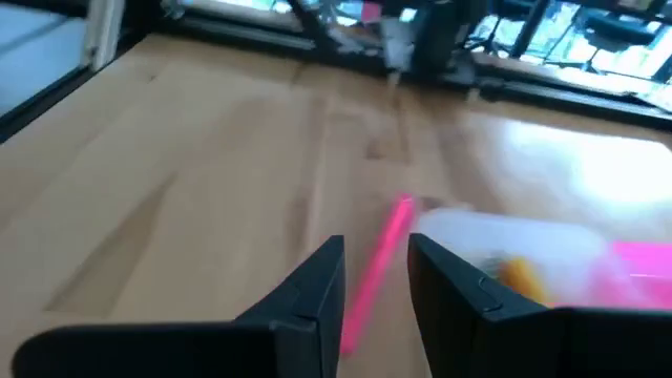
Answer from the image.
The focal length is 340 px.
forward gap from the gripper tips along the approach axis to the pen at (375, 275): 91 millimetres
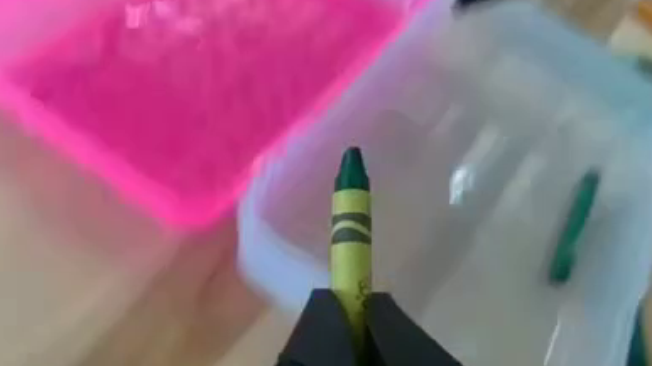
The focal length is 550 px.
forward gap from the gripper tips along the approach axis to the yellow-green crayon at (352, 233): 9 millimetres
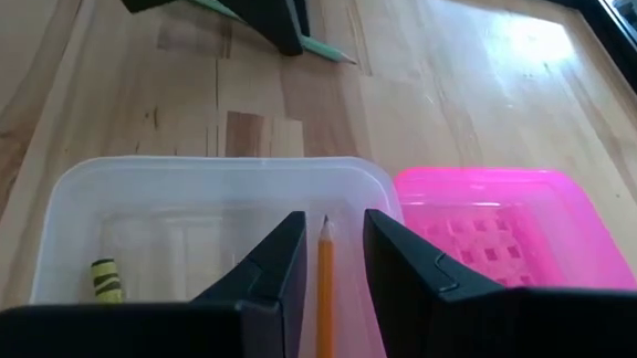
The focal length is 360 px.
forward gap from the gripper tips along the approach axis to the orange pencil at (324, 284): 37 millimetres
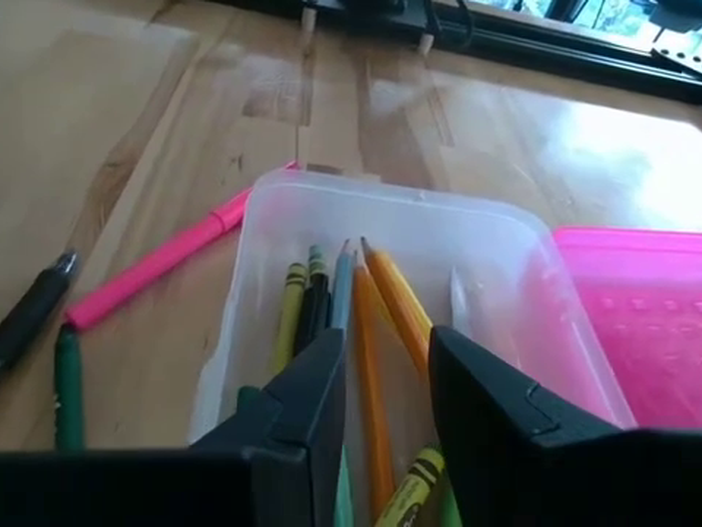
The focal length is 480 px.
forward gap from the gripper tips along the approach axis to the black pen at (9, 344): 43 millimetres
